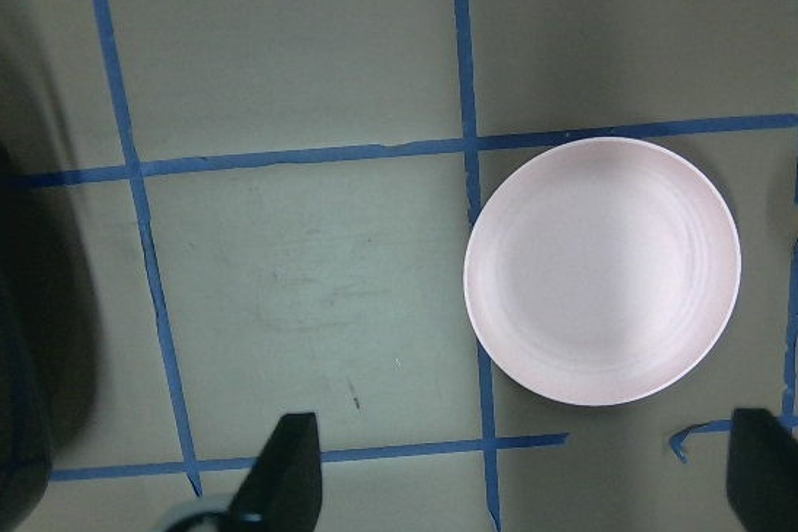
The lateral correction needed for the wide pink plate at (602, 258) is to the right.
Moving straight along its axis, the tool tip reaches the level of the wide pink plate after 346 millimeters.
